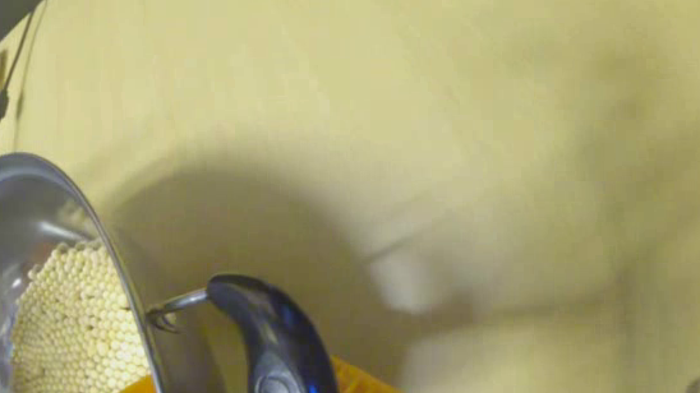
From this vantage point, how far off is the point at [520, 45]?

233 millimetres

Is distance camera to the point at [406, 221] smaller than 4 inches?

no

